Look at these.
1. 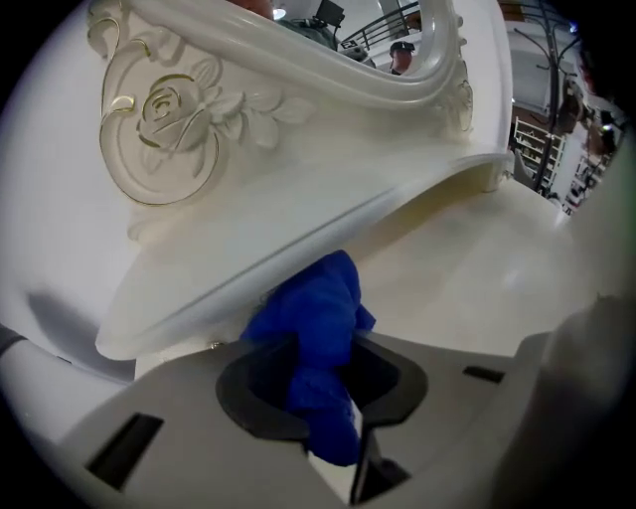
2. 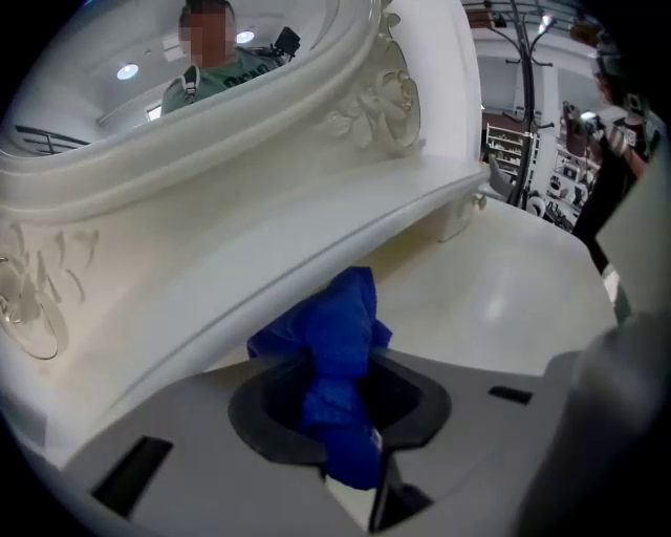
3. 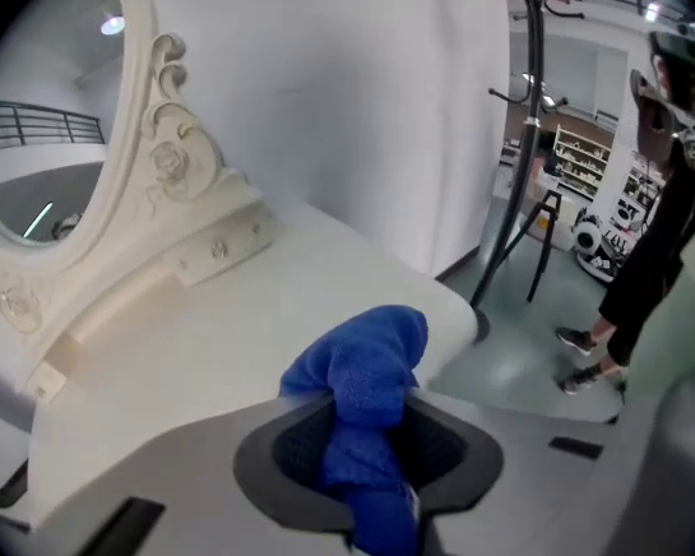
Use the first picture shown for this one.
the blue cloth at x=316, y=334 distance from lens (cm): 8.1
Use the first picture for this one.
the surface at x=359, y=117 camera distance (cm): 14.1
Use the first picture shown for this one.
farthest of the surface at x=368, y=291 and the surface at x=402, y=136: surface at x=402, y=136
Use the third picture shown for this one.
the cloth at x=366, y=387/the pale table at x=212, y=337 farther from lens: pale table
